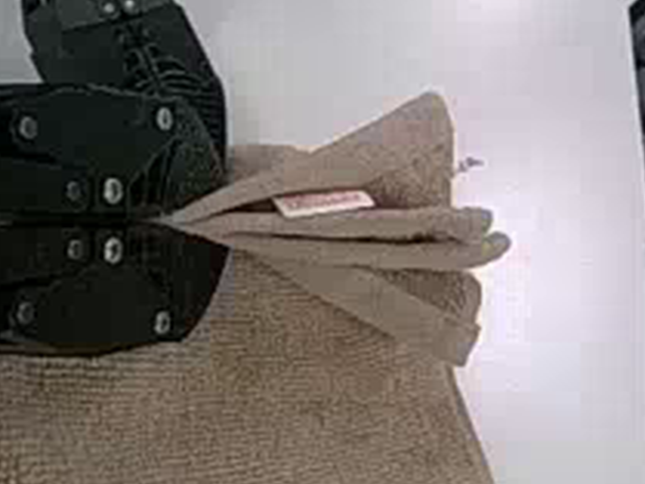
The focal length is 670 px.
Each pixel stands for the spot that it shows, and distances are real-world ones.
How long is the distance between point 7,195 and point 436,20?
35.4 centimetres

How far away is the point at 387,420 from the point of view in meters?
0.276

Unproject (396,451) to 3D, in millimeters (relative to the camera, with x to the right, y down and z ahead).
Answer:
(30, 84, 270)

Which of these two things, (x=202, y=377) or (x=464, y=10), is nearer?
(x=202, y=377)

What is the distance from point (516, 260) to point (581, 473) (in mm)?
119

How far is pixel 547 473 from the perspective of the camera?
1.039 ft

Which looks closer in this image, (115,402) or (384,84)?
(115,402)

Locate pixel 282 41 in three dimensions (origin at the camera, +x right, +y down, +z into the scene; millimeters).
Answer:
(-21, -111, 377)

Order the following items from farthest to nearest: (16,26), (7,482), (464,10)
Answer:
(464,10) → (16,26) → (7,482)

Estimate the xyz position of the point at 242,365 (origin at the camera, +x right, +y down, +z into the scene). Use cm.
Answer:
(-2.8, 4.5, 26.0)

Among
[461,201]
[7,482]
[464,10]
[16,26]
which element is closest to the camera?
[7,482]

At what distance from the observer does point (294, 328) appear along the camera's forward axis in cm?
27.4

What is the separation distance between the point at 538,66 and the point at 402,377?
28.3cm

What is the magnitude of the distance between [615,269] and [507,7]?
217mm

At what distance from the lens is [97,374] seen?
23.7 centimetres

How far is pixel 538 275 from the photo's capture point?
0.374 meters

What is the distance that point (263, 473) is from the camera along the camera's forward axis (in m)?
0.243

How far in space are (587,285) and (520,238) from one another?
52 millimetres

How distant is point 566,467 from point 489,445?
46mm

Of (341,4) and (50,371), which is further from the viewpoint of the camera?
(341,4)

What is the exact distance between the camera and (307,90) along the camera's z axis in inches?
14.57

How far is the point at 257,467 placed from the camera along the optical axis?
0.801ft

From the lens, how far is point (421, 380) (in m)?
0.293
